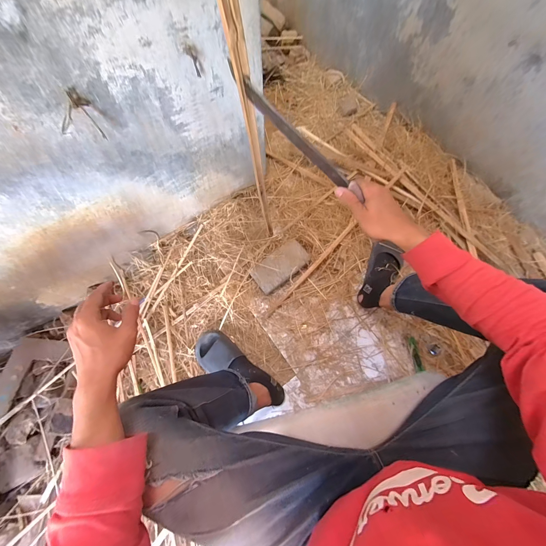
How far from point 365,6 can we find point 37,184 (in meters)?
1.368

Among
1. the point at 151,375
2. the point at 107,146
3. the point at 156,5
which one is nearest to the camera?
the point at 156,5

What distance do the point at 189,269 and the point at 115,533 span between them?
734 mm

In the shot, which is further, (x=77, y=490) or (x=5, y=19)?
(x=5, y=19)

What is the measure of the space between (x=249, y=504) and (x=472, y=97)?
1.369 m

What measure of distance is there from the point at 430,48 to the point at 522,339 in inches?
45.29

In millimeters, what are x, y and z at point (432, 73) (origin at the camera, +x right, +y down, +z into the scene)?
(628, -788, 979)

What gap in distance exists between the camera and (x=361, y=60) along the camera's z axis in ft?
3.792

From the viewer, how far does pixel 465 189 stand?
3.309 ft

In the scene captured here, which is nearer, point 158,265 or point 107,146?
point 107,146

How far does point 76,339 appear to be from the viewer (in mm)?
332

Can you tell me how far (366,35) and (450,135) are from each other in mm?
572

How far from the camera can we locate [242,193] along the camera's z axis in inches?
39.13

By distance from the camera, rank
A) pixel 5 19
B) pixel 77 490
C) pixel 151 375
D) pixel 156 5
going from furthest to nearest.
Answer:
1. pixel 151 375
2. pixel 156 5
3. pixel 5 19
4. pixel 77 490

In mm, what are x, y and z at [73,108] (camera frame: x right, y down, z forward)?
(-380, -313, 472)

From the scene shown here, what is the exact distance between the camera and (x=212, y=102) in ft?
2.097

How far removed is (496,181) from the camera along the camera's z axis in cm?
101.8

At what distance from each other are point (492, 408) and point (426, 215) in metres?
0.773

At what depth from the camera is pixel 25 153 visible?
48.1cm

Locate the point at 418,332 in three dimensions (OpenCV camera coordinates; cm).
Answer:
(50.4, 20.5, 86.1)

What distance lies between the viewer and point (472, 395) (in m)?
0.414

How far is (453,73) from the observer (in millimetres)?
928

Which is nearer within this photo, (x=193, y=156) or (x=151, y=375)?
(x=193, y=156)
